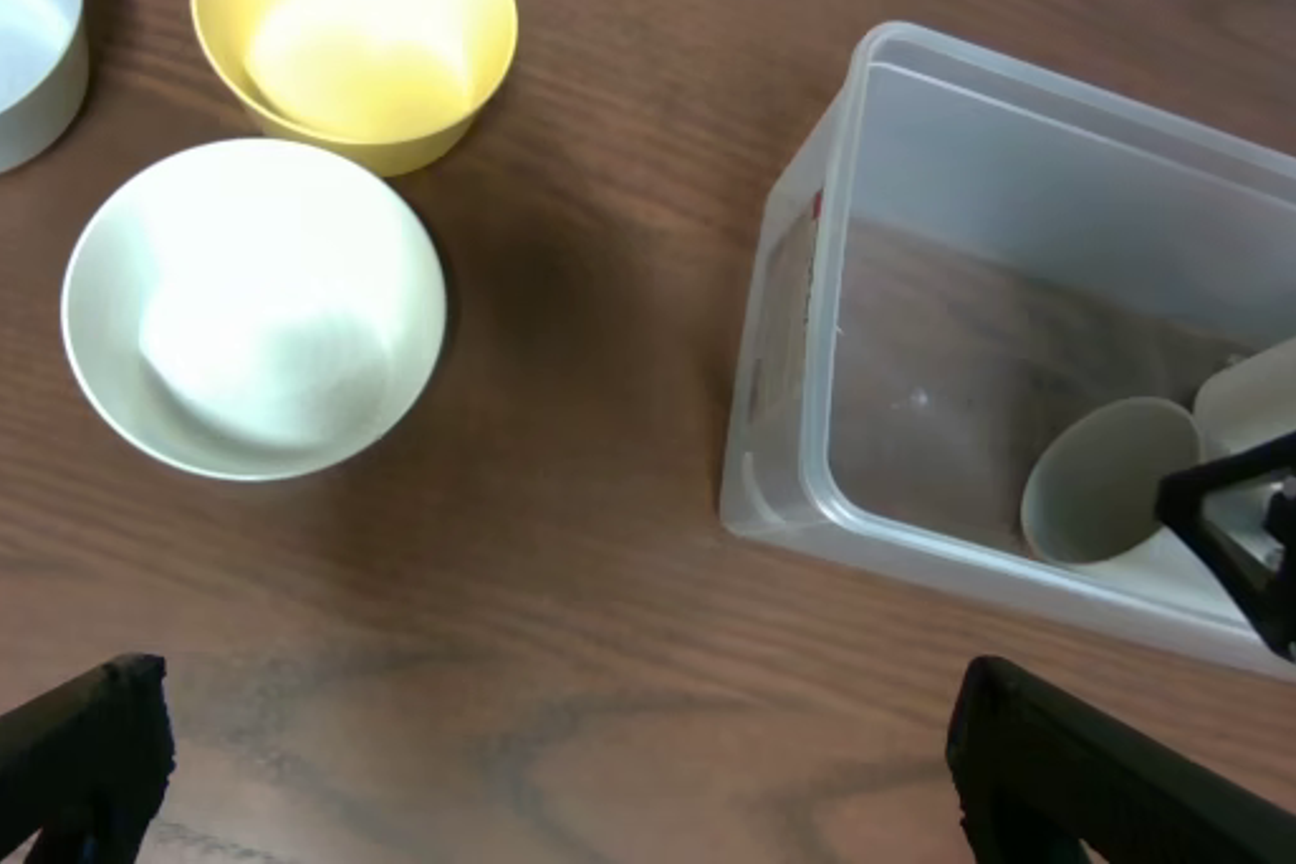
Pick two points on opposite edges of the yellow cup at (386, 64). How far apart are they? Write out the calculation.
Actual size ≈ 11.2 cm
Opposite edges: (213, 64), (509, 64)
Size in pixels = 509 - 213 = 296 px
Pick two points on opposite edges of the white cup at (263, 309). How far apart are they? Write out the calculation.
Actual size ≈ 12.1 cm
Opposite edges: (64, 309), (445, 309)
Size in pixels = 445 - 64 = 381 px
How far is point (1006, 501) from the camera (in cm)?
35.8
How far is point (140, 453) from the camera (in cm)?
29.1
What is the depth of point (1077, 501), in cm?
33.7
